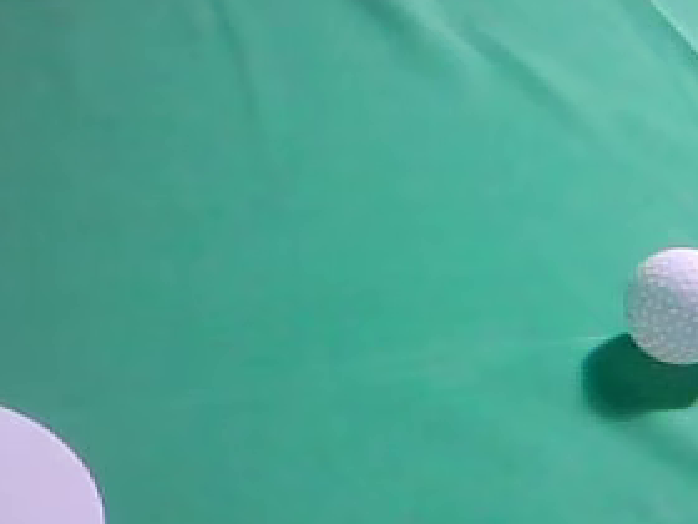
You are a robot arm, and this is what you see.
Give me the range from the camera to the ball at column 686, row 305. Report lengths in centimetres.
Around 38.6 centimeters
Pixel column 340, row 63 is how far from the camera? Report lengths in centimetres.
Around 59.9 centimeters
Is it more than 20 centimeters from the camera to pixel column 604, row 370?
Yes
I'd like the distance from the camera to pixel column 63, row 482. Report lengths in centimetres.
Around 36.9 centimeters
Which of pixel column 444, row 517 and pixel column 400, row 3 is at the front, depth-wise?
Pixel column 444, row 517
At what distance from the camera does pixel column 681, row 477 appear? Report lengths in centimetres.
Around 37.0 centimeters
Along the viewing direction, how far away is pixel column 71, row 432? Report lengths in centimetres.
Around 39.3 centimeters
